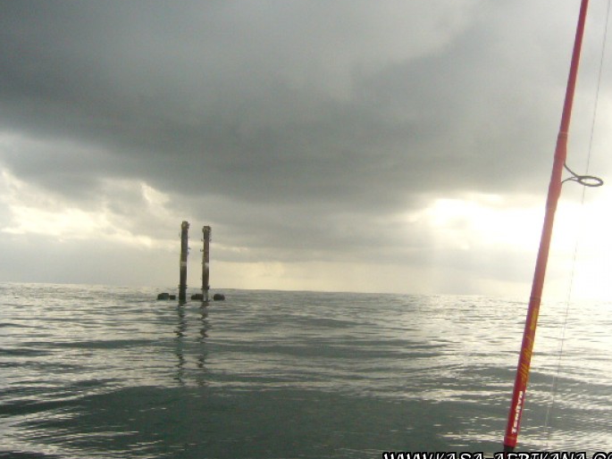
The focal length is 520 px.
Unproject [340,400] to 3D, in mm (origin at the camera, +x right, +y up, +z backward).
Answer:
(954, -4690, -14192)

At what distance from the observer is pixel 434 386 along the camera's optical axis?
54.7 feet

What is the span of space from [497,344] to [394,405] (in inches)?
769

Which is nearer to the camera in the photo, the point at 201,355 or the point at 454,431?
the point at 454,431

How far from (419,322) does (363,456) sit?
40.5 m

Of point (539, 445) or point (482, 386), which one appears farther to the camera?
point (482, 386)

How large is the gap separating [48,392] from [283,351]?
11.1m

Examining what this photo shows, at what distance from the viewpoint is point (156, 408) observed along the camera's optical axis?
12898 millimetres

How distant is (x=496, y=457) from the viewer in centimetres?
972

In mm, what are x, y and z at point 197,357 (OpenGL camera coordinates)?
(-4461, -5260, -21233)

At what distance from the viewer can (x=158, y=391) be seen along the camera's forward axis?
1475 cm

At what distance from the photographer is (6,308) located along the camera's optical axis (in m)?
53.0

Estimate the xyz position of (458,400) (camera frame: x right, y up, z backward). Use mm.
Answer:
(4344, -4873, -14739)

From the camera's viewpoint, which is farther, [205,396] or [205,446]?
[205,396]

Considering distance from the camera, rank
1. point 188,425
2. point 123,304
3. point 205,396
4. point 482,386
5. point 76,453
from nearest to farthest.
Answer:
point 76,453
point 188,425
point 205,396
point 482,386
point 123,304

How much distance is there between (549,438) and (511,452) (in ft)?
25.8

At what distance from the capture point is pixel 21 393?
46.9 feet

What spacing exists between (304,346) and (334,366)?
6213mm

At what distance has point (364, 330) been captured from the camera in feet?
122

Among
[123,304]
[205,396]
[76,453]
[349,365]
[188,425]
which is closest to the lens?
[76,453]

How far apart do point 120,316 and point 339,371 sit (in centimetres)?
3152

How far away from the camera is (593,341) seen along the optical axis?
3412 centimetres

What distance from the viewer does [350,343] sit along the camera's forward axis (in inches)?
1112
